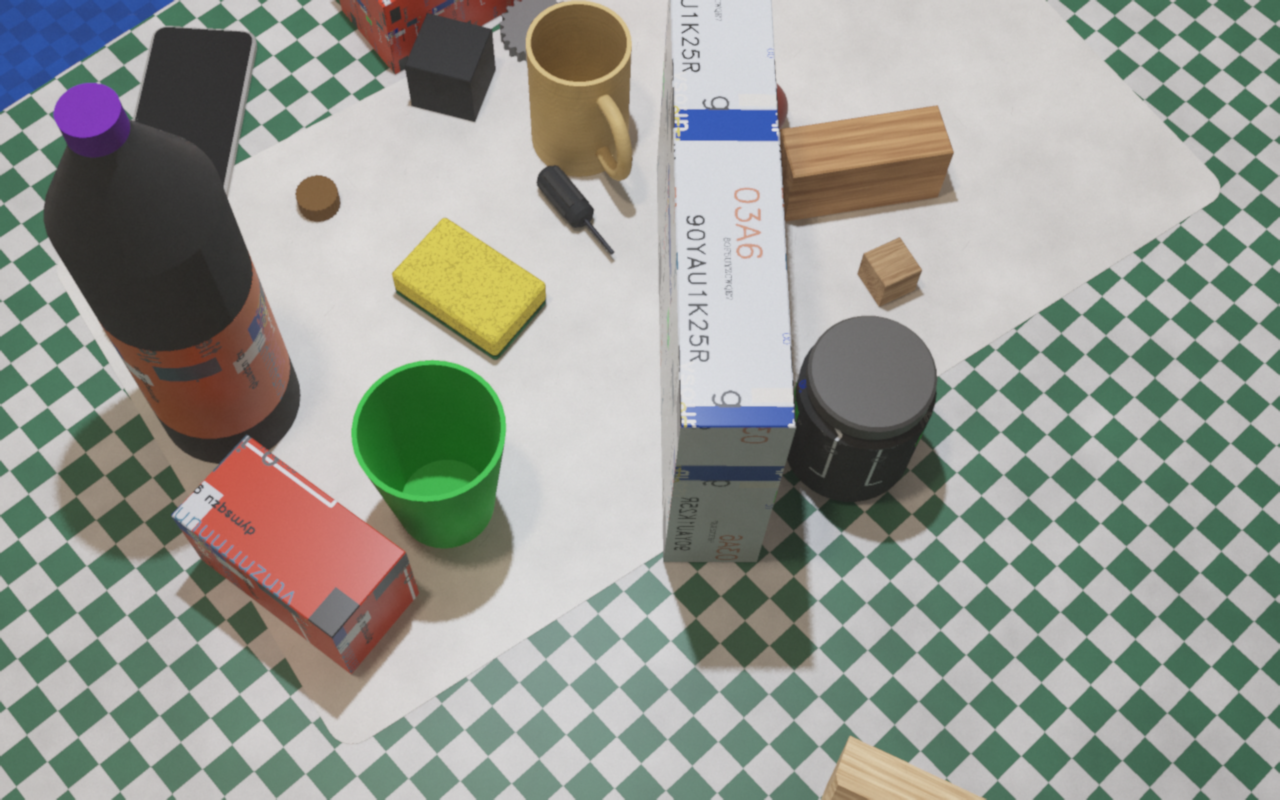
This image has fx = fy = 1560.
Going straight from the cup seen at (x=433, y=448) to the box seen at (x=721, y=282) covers 24.6 cm.
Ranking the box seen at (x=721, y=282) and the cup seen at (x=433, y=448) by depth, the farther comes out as the cup.
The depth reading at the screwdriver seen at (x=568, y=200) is 103.5 cm.
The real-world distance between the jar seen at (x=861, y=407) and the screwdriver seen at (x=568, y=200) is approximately 26.9 cm.
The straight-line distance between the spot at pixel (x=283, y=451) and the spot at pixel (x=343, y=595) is 15.1 cm.
